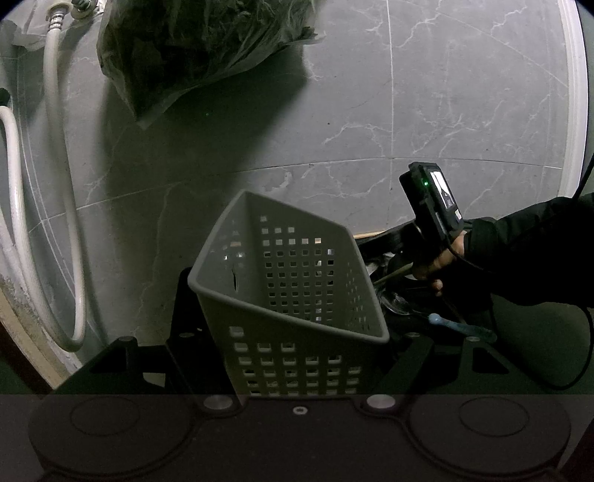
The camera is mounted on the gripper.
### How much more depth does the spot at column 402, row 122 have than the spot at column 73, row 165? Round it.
11 cm farther.

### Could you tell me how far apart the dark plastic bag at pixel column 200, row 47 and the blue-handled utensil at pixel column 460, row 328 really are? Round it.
My estimate is 40 cm.

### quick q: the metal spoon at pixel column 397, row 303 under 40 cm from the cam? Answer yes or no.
Yes.

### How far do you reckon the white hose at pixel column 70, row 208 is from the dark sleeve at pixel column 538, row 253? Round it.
That's roughly 59 cm.

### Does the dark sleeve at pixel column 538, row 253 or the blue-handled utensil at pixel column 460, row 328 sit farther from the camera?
The blue-handled utensil.

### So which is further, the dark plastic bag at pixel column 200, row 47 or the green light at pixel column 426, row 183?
The green light is the more distant one.

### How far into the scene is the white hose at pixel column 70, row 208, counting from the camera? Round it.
29 cm, roughly.

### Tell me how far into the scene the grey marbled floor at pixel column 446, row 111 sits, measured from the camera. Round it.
I'd say 42 cm.

